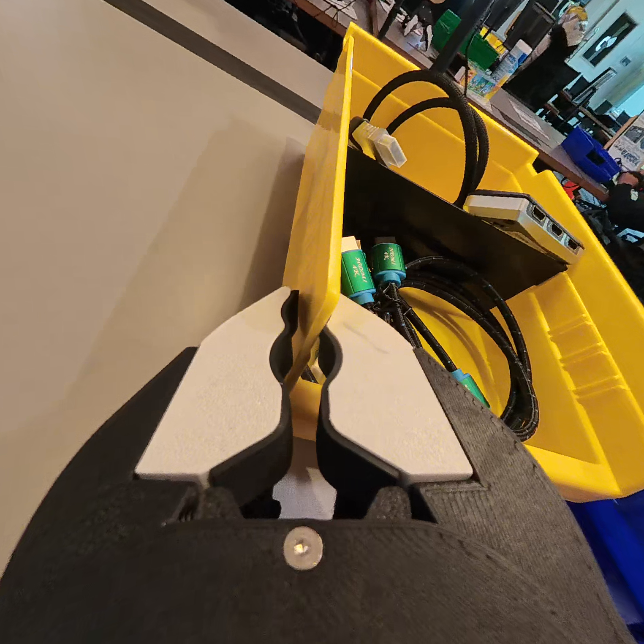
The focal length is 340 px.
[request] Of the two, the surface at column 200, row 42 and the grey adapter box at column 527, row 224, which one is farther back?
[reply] The surface at column 200, row 42.
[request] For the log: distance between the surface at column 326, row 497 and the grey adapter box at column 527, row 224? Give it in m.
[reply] 0.22 meters.
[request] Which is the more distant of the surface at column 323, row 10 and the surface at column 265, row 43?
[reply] The surface at column 323, row 10.
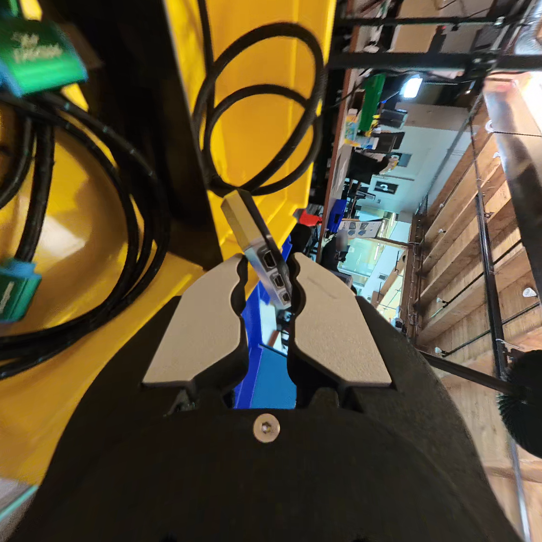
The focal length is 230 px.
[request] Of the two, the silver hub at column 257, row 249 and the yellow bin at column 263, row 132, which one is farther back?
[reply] The yellow bin.
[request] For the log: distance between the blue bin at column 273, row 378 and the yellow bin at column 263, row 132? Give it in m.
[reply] 0.43 meters.
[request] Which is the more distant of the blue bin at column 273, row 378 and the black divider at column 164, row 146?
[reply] The blue bin.
